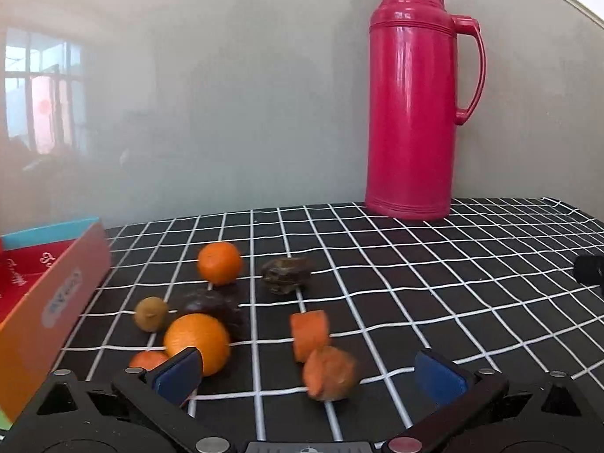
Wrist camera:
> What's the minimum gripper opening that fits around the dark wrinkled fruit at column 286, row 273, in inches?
1.6 inches
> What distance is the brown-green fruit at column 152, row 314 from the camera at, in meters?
0.218 meters
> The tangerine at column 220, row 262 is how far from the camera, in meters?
0.273 meters
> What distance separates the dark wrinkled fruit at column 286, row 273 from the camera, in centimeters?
26.3 centimeters
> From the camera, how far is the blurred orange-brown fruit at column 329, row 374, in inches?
6.5 inches
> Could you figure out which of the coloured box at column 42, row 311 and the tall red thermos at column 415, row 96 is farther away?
the tall red thermos
